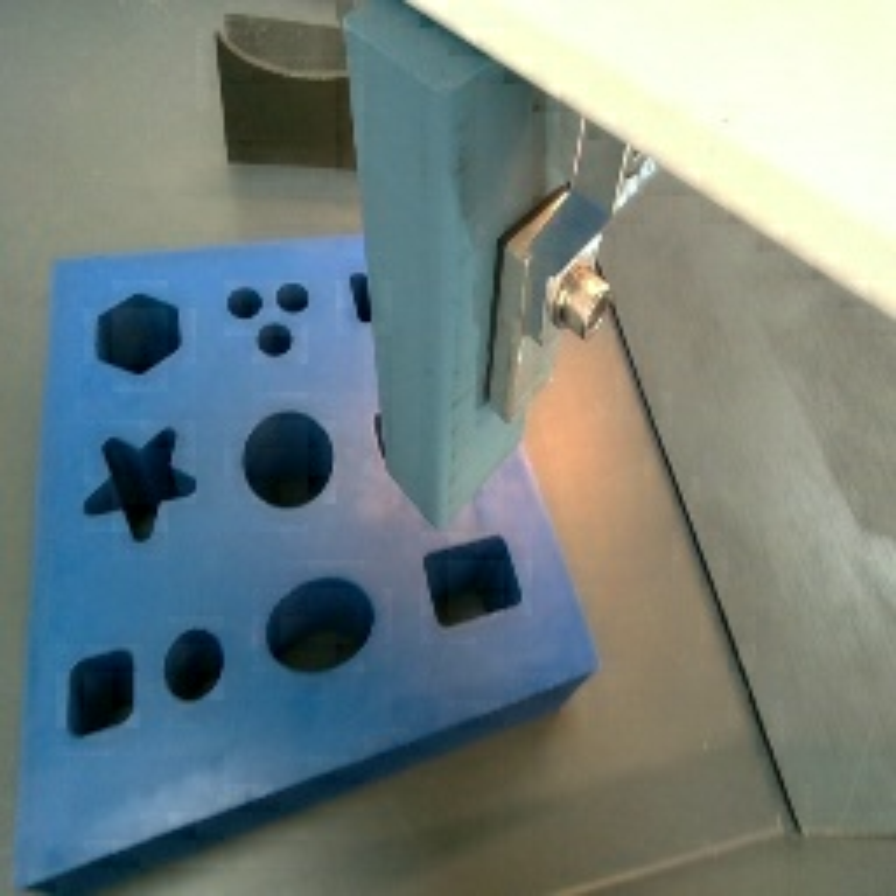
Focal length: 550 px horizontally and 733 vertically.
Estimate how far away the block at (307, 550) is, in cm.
24.3
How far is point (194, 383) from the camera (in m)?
0.275
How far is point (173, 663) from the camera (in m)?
0.223
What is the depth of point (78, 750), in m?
0.197
